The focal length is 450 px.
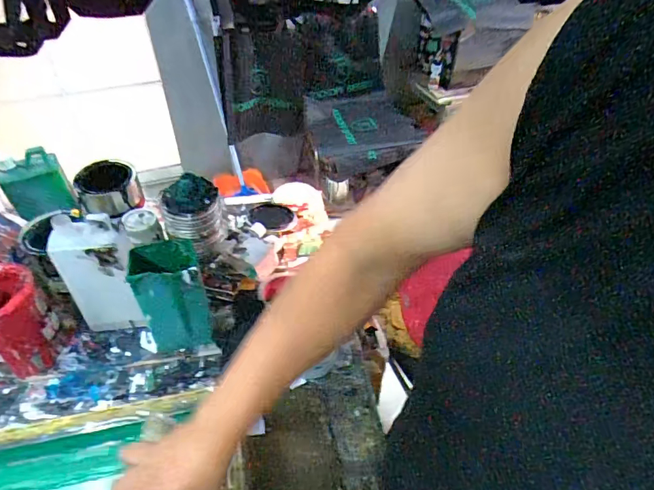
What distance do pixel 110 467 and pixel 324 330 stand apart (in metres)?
0.371

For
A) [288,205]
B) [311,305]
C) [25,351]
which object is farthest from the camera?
[288,205]

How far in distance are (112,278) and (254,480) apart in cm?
35.6

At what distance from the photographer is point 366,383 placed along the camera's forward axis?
70.6 centimetres

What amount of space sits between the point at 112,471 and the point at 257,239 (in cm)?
42.1

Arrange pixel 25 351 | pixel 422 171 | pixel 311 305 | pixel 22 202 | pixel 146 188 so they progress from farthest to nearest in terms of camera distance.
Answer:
1. pixel 146 188
2. pixel 22 202
3. pixel 25 351
4. pixel 311 305
5. pixel 422 171

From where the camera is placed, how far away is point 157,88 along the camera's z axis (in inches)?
83.72

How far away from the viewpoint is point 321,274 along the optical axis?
412 millimetres

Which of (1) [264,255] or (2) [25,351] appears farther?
(1) [264,255]

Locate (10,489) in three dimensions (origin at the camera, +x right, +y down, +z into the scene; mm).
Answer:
(-404, 312, 559)

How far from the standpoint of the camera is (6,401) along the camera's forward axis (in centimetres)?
66.5

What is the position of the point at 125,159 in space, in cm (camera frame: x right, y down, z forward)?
(-122.1, -51.8, 267.6)

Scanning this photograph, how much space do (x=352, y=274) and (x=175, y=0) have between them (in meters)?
1.081

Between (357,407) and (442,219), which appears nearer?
(442,219)

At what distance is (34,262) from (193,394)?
0.352 meters

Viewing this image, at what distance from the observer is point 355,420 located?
0.665 m

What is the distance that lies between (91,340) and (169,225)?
0.228 meters

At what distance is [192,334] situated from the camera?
69.3 centimetres

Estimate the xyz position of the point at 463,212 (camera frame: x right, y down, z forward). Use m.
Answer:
(0.116, -0.028, 0.383)

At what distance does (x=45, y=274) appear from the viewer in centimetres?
70.4

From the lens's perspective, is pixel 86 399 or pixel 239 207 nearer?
pixel 86 399

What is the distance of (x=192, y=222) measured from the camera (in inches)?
30.87

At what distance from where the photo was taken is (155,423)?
0.486 m
